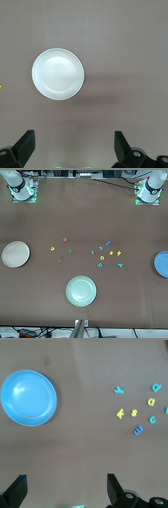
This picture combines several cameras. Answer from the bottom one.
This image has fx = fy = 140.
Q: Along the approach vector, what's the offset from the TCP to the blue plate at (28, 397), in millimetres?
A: 349
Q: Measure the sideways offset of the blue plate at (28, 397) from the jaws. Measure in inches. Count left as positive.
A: +6.6
